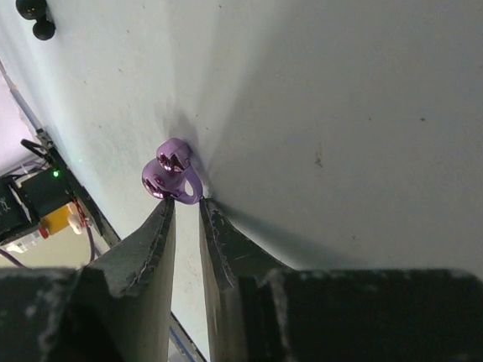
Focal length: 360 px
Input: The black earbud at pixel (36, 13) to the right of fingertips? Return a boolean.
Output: False
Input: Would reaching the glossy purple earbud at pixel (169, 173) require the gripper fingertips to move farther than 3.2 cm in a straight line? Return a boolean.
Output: False
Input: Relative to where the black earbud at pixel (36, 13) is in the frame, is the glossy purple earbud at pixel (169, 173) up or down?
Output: down
